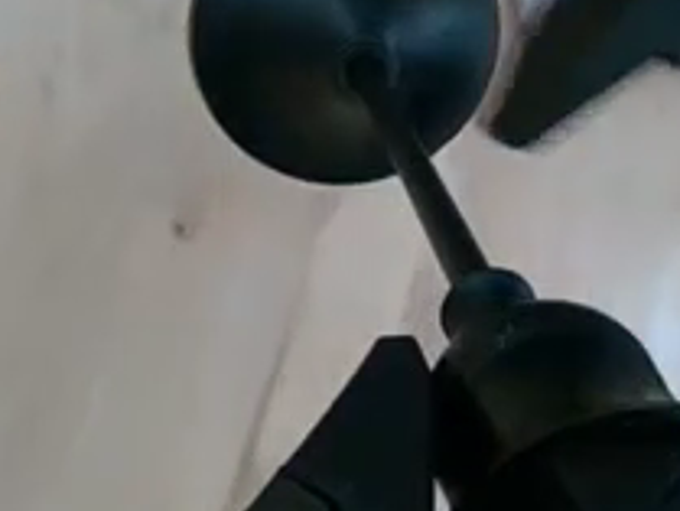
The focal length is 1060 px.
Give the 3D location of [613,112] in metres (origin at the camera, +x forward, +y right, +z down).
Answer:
(0.525, 0.137, -0.072)

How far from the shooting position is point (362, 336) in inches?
16.40

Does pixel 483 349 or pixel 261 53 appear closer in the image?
pixel 483 349

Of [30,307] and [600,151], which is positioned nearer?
[30,307]

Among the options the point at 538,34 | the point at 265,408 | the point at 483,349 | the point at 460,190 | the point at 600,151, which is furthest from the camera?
the point at 600,151

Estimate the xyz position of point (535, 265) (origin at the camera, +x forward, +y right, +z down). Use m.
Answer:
(0.476, 0.088, 0.004)

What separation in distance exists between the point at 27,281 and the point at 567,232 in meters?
0.255

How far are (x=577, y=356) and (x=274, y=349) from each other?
300 mm

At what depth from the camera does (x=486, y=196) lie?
46.6 cm

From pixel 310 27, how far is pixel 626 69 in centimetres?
6.8

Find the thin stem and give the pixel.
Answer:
[424,196]

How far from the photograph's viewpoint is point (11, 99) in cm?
35.3

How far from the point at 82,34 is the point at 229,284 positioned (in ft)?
0.341

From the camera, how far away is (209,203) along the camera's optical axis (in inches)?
15.29

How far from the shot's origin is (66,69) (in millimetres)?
365

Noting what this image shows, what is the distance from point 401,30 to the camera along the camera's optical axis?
18.1 cm

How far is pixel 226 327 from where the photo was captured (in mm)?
384

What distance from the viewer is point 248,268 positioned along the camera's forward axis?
1.289 ft
